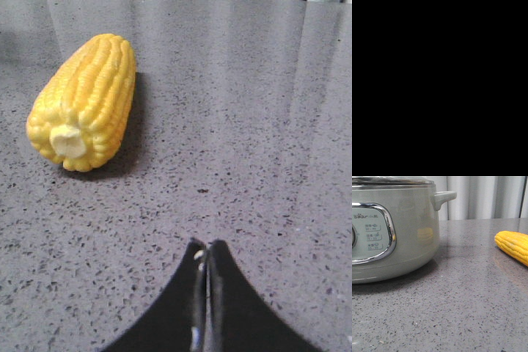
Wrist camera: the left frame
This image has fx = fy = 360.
Input: In this image, how far are the gripper's fingertips from the corn seen at x=83, y=99 in inches? A rough figure will do.
Output: 5 in.
